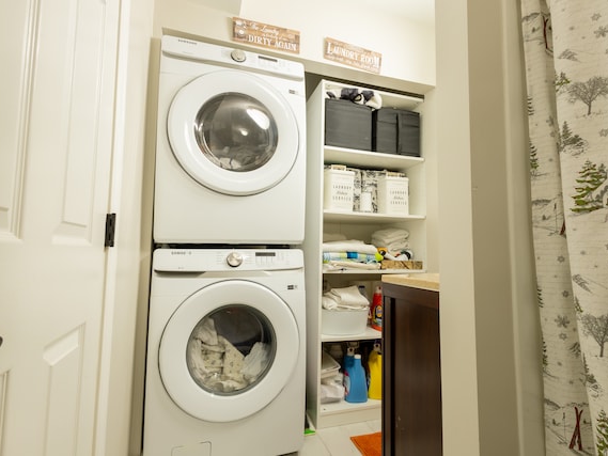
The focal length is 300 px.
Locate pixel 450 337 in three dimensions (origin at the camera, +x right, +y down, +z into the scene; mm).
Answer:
(304, 228, 611)

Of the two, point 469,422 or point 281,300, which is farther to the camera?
point 281,300

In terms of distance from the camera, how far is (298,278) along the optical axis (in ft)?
4.29

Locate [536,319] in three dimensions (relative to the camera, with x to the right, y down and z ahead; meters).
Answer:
(0.46, 0.18, 0.59)

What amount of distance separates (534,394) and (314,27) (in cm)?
177

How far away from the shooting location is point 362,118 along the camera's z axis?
175cm

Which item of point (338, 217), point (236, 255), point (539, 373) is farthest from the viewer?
point (338, 217)

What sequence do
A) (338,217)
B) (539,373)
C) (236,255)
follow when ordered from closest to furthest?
1. (539,373)
2. (236,255)
3. (338,217)

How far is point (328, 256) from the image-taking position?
5.34ft

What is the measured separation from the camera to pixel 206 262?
3.96ft

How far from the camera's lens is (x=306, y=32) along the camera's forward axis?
1562 mm

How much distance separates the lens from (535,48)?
0.59m

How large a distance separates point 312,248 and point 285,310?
0.46 m

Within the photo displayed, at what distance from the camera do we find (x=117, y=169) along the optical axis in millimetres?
832

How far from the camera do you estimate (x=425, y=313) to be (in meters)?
0.76

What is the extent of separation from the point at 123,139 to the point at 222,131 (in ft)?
1.74

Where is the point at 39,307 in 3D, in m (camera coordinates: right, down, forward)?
(-0.42, 0.13, 0.47)

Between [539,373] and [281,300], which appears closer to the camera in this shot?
[539,373]

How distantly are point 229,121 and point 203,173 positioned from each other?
30cm

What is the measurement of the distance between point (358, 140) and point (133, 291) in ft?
4.49

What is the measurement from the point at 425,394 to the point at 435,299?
0.82 ft

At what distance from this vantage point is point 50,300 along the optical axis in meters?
0.51

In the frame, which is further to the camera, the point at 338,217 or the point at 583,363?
the point at 338,217
